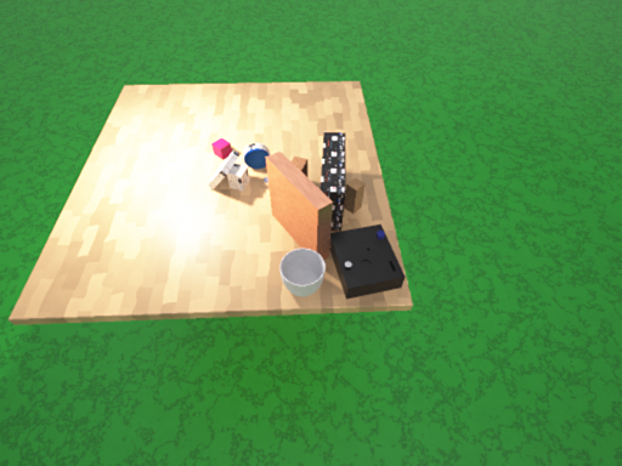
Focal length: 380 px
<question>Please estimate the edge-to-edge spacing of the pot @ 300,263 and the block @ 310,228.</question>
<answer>Approximately 1.1 cm</answer>
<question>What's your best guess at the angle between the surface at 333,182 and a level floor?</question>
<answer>Approximately 0°</answer>
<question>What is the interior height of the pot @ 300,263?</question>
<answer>Approximately 7.1 cm</answer>
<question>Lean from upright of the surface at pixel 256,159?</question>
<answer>Approximately 0°</answer>
